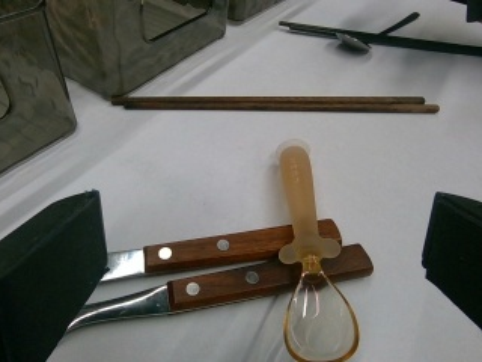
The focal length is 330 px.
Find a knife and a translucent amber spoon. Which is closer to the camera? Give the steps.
Knife: pixel (253, 245), depth: about 15.8 cm
Translucent amber spoon: pixel (320, 320), depth: about 12.9 cm
Depths: 12.9 < 15.8
Closer: translucent amber spoon
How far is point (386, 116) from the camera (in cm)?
26.0
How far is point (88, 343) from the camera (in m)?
0.130
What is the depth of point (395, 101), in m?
0.268
